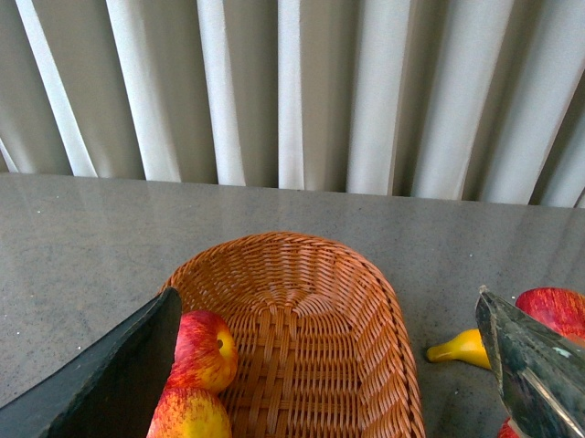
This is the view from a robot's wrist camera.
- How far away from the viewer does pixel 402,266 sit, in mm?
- Around 502 millimeters.
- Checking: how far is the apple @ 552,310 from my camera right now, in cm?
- I'd say 34.9 centimeters.
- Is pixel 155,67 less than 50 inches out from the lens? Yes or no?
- yes
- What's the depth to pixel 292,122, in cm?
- It's roughly 60.2 centimeters from the lens.
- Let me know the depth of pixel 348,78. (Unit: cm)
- 59.5 centimeters or so.
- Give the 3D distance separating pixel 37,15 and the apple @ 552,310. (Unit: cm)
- The distance is about 77.6 centimeters.
